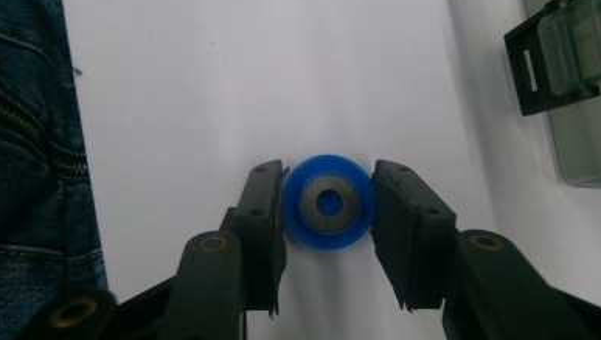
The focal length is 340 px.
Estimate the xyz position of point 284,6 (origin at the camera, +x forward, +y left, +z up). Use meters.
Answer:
(0.112, 0.005, 0.055)

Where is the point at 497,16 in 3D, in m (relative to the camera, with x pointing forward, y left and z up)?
(0.111, -0.066, 0.051)

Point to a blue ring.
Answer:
[328, 202]

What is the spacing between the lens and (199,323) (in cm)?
4.8

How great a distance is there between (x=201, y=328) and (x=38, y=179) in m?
0.117

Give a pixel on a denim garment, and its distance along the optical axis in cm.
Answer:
(17, 173), 11.6 cm

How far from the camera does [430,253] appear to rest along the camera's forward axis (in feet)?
0.225

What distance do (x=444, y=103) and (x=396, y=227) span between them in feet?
0.182

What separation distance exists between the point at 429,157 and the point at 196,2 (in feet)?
0.307

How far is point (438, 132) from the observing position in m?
0.111

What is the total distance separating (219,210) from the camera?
0.111m

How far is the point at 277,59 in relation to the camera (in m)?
0.112

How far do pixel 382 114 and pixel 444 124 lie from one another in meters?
0.021

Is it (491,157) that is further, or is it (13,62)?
(13,62)

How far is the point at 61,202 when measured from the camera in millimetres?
142

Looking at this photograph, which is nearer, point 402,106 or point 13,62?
point 402,106

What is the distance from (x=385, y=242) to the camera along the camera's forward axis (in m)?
0.083

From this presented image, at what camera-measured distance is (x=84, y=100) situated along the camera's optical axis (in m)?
0.113
